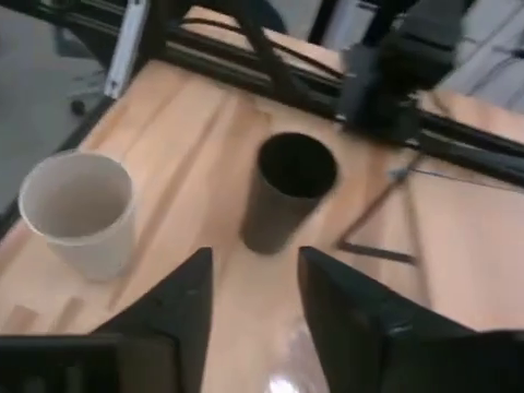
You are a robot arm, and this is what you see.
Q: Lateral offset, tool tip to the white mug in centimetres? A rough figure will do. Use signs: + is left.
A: +14
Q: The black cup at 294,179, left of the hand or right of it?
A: right
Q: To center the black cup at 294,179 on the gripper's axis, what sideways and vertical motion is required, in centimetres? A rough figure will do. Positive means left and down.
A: -6, +5
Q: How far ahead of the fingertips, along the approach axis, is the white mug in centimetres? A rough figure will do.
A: 21
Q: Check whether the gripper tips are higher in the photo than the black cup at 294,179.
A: no
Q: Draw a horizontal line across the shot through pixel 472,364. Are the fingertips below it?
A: no
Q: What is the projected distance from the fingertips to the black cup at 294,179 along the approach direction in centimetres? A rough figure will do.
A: 23
